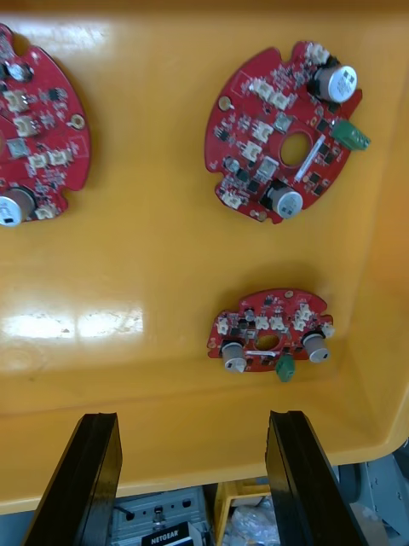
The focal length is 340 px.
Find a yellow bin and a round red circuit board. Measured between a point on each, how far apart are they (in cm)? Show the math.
Yellow bin: at (128, 296), depth ≈ 22.7 cm
Round red circuit board: at (287, 317), depth ≈ 24.0 cm
Gap across the image ≈ 11.3 cm
Depth gap = 24.0 - 22.7 = 1.3 cm
Total distance = √(gap across the image² + depth gap²) = √(11.3² + 1.3²) = 11.4 cm
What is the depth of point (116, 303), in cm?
22.9
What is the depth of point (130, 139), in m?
0.180
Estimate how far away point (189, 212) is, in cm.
20.4
